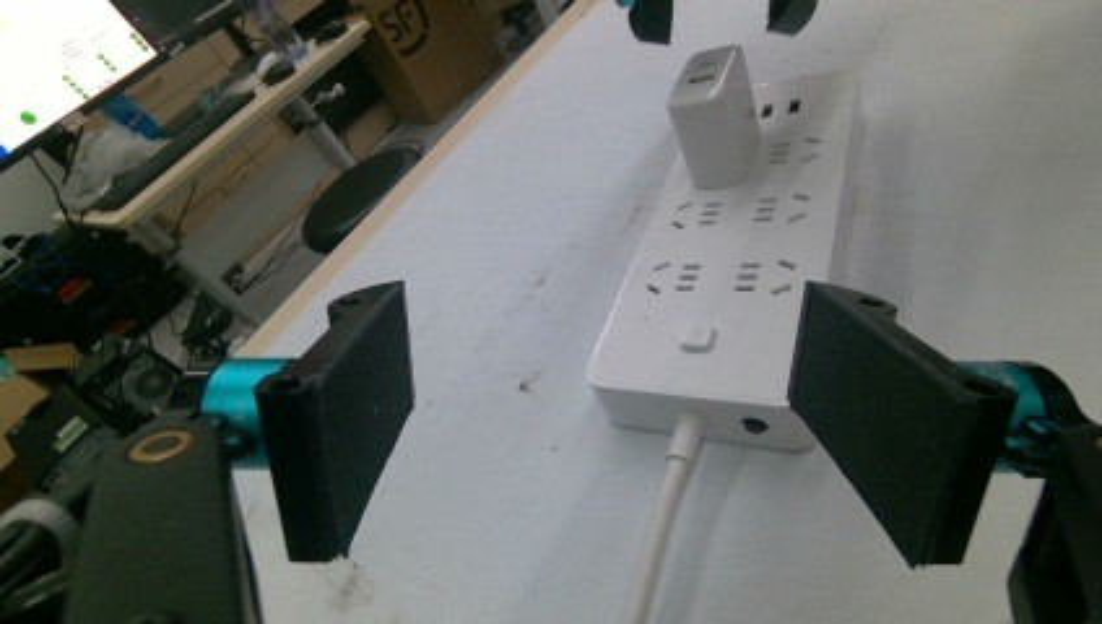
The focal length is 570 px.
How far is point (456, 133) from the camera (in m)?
0.59
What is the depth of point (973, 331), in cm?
20.8
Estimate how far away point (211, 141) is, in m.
1.24
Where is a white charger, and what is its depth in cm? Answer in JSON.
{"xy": [710, 105], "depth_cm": 24.6}
